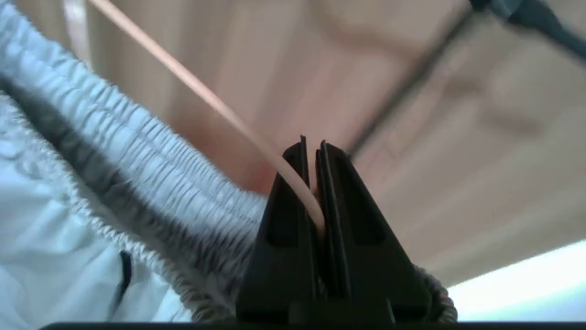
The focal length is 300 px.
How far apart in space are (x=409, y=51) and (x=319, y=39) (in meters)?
0.180

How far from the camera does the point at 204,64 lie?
634 millimetres

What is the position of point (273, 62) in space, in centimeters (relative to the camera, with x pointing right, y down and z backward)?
(-3.8, -21.5, -61.5)

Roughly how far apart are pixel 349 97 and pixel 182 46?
0.373 meters

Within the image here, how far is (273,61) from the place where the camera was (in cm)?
61.5

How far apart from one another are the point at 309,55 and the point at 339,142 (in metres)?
0.266

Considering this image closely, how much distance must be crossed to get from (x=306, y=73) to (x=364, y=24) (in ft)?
0.497

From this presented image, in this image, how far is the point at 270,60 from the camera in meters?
0.613

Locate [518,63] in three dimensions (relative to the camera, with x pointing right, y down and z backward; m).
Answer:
(0.450, -0.204, -0.581)

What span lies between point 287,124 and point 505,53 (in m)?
0.479

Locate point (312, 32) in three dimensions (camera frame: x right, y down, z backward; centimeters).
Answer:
(4.0, -25.4, -56.1)

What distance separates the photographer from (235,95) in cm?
69.8

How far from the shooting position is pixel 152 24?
0.580 m

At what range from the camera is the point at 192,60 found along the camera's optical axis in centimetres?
63.0

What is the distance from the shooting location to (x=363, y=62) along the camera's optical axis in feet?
1.967

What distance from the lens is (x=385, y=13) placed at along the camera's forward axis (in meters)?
0.519

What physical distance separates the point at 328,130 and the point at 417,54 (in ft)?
0.875

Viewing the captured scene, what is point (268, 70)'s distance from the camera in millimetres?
629
